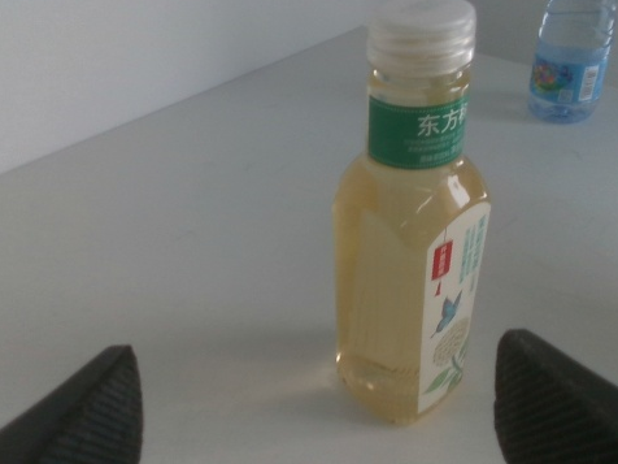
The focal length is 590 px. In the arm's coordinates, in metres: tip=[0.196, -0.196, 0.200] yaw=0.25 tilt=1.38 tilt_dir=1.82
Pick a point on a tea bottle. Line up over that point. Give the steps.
Tea bottle: at (410, 230)
Spot straight below the gripper: below the picture
Gap right in the picture ~ 0.038 m
Gap up in the picture ~ 0.111 m
Picture right, in the arm's axes = (cos(yaw), sin(yaw)) = (cos(0.25), sin(0.25)) = (0.969, 0.247)
Picture up, in the arm's axes = (-sin(yaw), cos(yaw)) = (-0.247, 0.969)
Move = gap right * picture right + gap up * picture up = 0.038 * (0.969, 0.247) + 0.111 * (-0.247, 0.969) = (0.009, 0.117) m
New position = tip + move = (0.196, -0.196) + (0.009, 0.117) = (0.205, -0.079) m
Length of the move = sqrt(0.009**2 + 0.117**2) = 0.117 m
Lined up before the move (within 0.02 m)? 0.117 >= 0.02, so no
